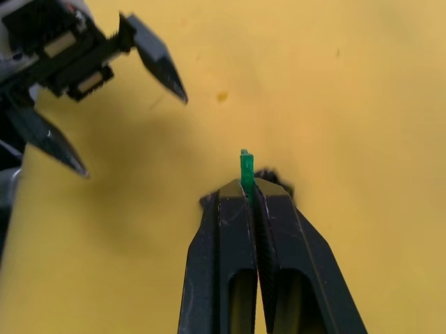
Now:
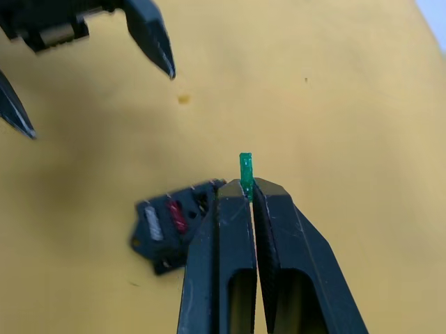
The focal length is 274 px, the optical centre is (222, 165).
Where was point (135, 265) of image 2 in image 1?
hidden
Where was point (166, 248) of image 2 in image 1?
hidden
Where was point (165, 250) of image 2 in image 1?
hidden
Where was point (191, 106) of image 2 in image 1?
[230, 102]
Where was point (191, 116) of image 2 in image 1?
[231, 112]
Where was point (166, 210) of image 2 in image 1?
hidden
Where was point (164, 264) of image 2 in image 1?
hidden
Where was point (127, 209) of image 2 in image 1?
[190, 205]
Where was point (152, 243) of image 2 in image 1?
hidden
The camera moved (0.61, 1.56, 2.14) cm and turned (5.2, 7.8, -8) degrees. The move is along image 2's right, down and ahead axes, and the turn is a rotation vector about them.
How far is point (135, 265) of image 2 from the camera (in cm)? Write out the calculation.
In image 1: hidden, so can't triangulate
Depth by eye ≈ 17.7 cm
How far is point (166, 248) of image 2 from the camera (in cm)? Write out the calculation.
In image 1: hidden, so can't triangulate
Depth by eye ≈ 17.7 cm
